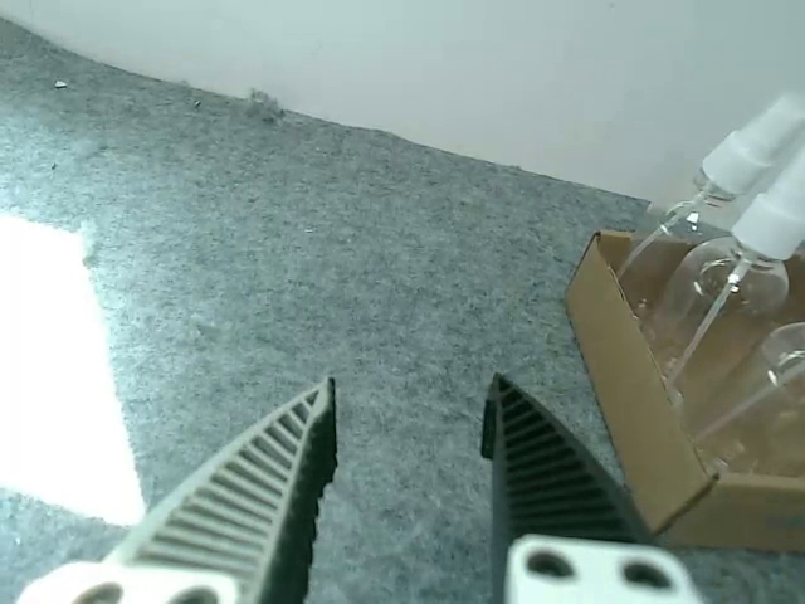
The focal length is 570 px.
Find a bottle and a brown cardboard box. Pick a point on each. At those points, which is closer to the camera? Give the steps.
Bottle: pixel (736, 164), depth ≈ 23.7 cm
Brown cardboard box: pixel (727, 510), depth ≈ 21.5 cm
Compare the depths: 21.5 < 23.7
Answer: brown cardboard box
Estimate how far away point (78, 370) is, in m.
0.26
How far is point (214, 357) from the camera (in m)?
0.28
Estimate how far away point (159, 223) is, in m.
0.35
